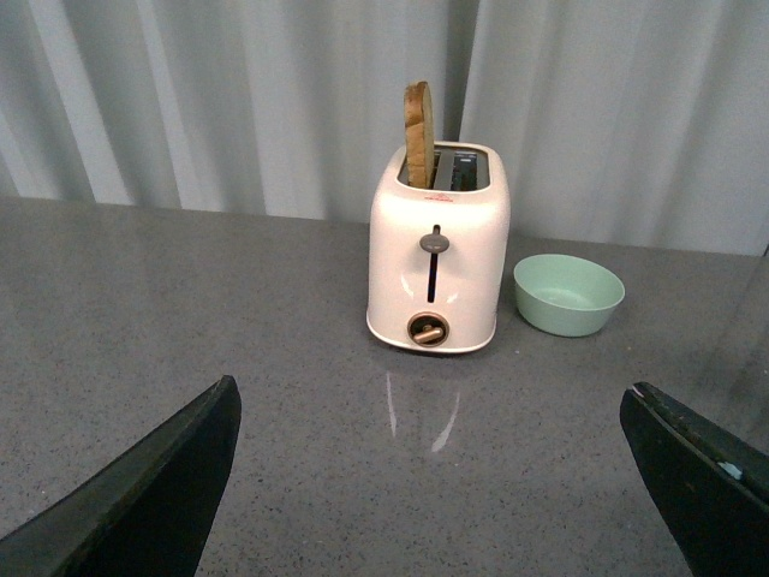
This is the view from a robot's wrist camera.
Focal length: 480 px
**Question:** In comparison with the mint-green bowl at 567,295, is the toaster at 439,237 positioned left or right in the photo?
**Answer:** left

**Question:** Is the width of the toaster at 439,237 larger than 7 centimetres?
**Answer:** yes

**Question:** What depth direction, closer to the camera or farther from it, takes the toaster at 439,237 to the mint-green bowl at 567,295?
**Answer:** farther

